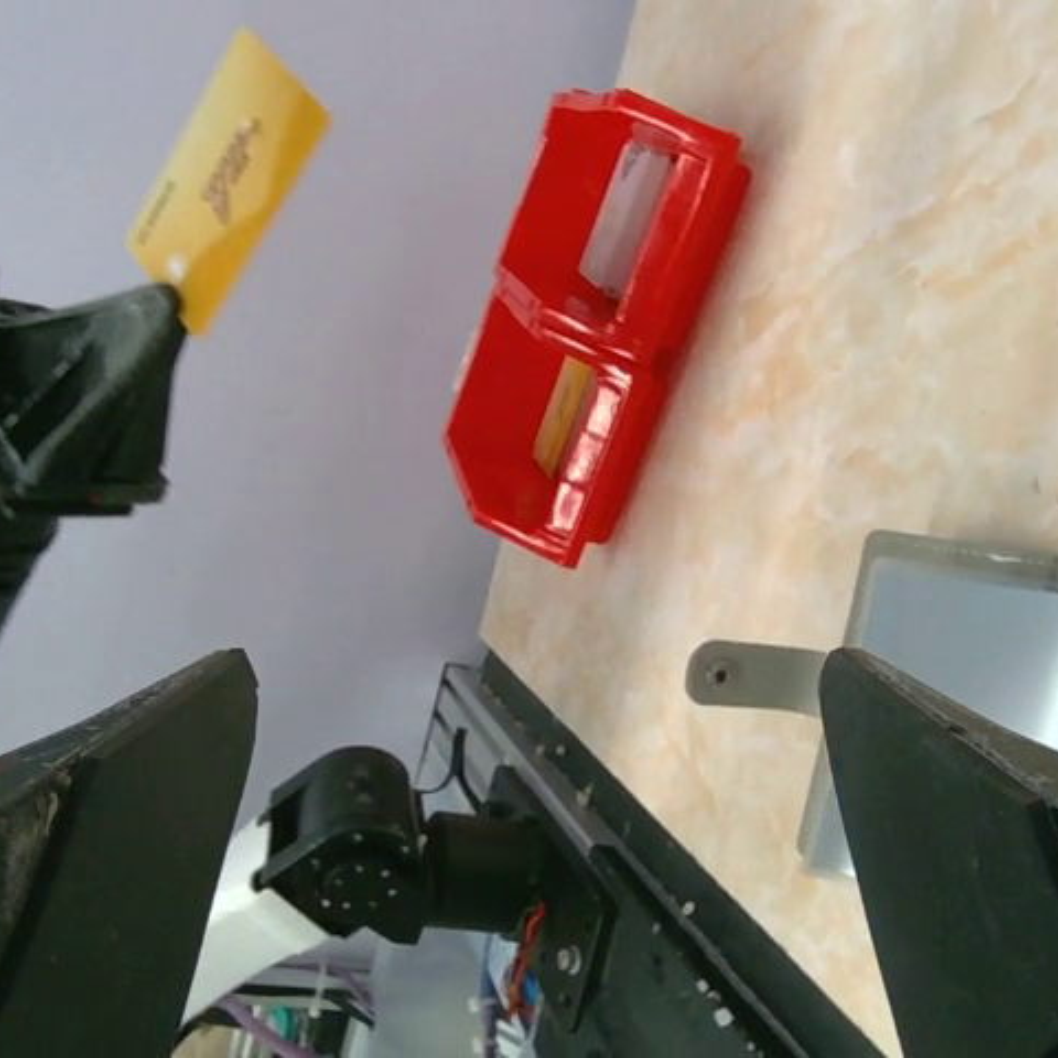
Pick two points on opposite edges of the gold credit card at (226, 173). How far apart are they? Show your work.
Real size ≈ 8.0 cm
Endpoints: (163, 281), (288, 70)
Size in pixels = sqrt((288 - 163)^2 + (281 - 70)^2) = 245 px
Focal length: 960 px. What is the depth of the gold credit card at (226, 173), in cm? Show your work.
Depth = focal length * real size / size in pixels = 960 * 8.0 / 245 = 31.3 cm
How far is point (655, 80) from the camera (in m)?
0.663
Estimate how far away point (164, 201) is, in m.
0.311
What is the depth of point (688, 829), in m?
0.416
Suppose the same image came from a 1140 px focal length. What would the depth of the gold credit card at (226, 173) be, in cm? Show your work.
Depth = focal length * real size / size in pixels = 1140 * 8.0 / 245 = 37.2 cm
